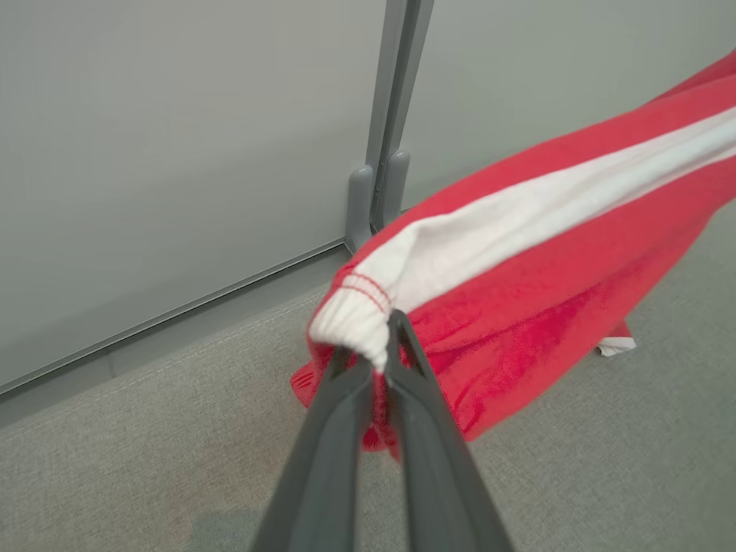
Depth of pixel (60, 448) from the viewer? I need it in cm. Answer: 24.1
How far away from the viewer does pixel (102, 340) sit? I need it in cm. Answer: 43.2
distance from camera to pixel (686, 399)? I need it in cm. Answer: 30.7
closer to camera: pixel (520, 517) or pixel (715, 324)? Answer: pixel (520, 517)
